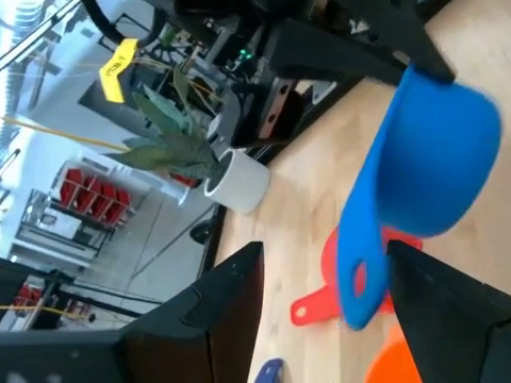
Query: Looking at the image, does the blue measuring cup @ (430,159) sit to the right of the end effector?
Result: yep
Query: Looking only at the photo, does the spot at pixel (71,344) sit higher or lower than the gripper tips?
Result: lower
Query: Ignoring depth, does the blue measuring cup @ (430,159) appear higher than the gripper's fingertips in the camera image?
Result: yep
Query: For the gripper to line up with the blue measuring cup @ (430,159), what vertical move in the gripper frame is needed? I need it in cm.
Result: up by 2.2
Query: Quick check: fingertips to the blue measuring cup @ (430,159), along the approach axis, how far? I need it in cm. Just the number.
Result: 3.9
